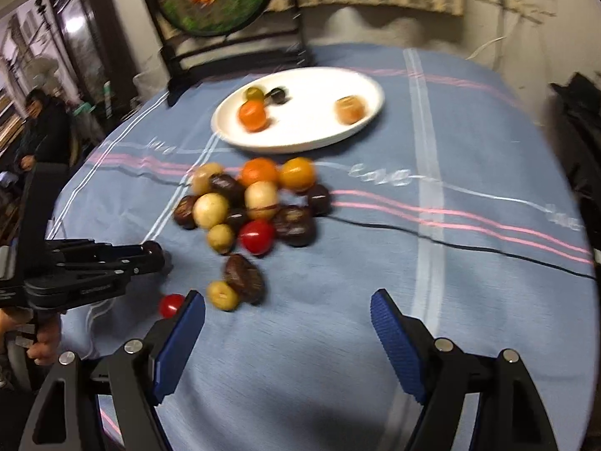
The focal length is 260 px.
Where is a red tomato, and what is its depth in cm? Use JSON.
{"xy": [256, 234], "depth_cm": 22.8}
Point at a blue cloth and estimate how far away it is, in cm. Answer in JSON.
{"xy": [289, 399], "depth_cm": 15.7}
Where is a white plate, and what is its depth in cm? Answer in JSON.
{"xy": [305, 123], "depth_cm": 35.0}
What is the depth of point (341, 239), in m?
0.233
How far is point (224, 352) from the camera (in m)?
0.186
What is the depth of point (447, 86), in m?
0.342
